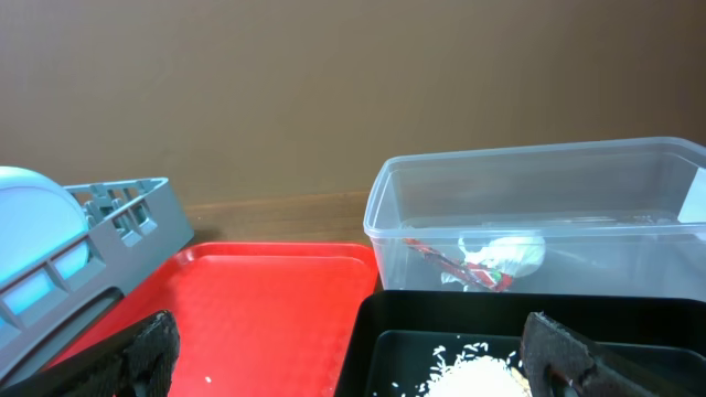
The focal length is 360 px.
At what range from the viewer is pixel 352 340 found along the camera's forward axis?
0.930 feet

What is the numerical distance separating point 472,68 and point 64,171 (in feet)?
2.641

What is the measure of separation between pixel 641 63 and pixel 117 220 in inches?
29.06

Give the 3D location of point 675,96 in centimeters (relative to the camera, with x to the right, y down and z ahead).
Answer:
(46.4, -14.4, 50.4)

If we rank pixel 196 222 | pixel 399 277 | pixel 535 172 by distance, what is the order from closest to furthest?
pixel 399 277
pixel 535 172
pixel 196 222

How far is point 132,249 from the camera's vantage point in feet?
1.527

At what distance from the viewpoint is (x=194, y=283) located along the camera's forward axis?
455 millimetres

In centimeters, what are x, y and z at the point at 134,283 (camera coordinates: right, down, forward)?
(-28.0, 11.2, 46.1)

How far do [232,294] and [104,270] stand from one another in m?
0.157

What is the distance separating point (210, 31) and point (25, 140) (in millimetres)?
475

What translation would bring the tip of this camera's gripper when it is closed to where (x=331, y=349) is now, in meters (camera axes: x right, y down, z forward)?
(-0.017, 0.105, 0.235)

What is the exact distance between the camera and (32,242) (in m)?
0.358

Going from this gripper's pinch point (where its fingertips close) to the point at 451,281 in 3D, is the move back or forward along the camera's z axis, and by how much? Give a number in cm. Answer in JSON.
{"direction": "forward", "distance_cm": 22.2}

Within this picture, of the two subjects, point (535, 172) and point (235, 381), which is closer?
point (235, 381)

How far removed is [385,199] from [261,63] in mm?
337

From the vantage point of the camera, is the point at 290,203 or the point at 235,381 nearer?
the point at 235,381

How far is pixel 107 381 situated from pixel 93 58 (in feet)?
2.377

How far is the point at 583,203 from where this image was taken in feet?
1.380

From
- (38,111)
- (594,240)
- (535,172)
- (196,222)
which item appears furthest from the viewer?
(38,111)

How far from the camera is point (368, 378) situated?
11.52 inches

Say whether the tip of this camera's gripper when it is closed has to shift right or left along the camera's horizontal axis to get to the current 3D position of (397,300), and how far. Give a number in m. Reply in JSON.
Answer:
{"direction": "right", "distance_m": 0.044}

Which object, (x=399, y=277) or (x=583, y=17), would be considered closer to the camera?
(x=399, y=277)

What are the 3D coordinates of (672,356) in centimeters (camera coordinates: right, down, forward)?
(24.4, 12.1, 26.9)

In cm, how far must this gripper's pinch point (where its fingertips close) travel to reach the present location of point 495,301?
24.8

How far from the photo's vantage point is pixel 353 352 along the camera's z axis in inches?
11.07

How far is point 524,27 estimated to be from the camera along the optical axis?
0.496m

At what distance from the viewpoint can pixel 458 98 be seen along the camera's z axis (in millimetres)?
550
